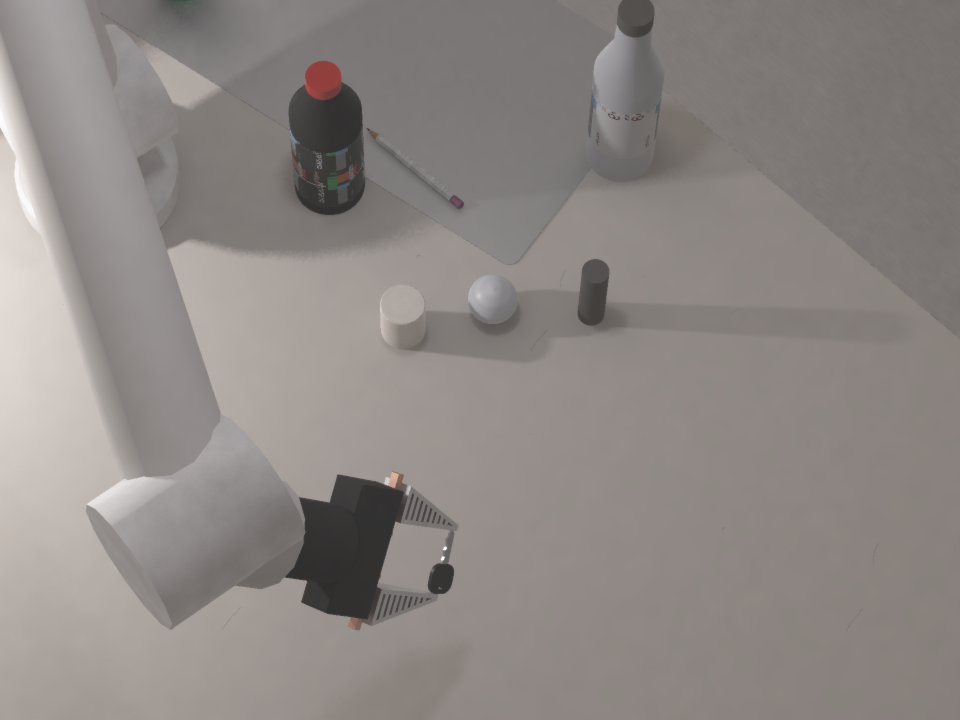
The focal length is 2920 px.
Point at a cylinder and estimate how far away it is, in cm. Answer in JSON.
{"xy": [593, 292], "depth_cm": 246.5}
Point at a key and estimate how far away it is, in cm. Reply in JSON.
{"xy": [442, 570], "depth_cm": 230.2}
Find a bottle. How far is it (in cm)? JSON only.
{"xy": [327, 141], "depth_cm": 244.9}
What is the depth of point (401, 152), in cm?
258.4
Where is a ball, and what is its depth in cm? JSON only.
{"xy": [492, 299], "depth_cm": 248.5}
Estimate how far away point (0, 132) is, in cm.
259.6
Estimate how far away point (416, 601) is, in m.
2.283
